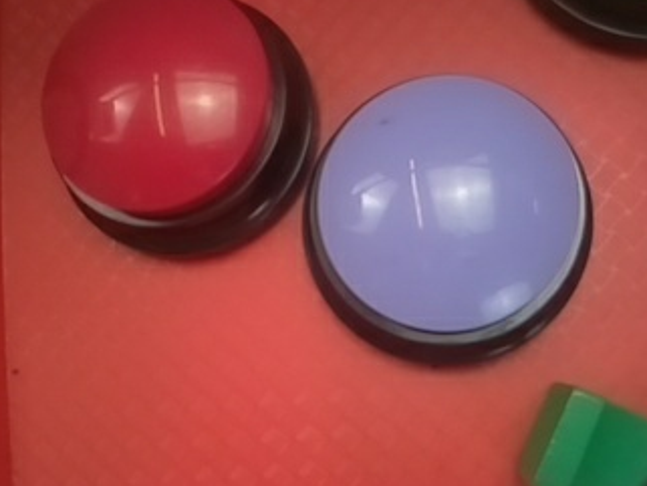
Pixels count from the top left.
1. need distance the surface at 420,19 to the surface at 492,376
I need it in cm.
I get 12.7 cm.
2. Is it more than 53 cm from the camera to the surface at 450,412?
nope
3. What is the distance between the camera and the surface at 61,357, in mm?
That's 244 mm.
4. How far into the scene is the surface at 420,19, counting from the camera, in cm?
24.2 cm, roughly.
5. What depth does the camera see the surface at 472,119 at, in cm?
The depth is 19.8 cm.
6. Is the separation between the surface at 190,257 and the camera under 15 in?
yep
